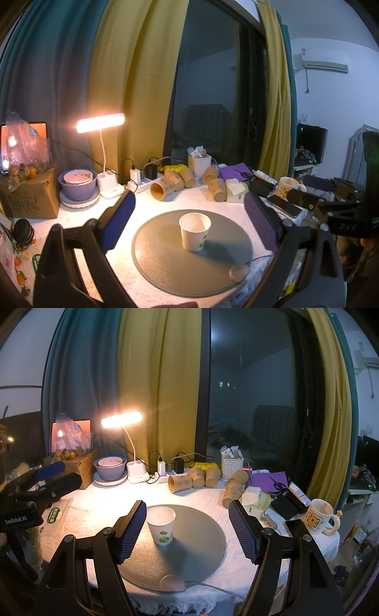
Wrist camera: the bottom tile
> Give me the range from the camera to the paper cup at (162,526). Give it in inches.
11.4in
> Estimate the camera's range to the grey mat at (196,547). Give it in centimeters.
31.9cm
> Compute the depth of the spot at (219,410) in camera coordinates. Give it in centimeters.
82.0cm
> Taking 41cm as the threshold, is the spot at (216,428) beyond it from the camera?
yes
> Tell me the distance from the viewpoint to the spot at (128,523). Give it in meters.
0.083m
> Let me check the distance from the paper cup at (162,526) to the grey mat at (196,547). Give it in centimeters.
11.2cm
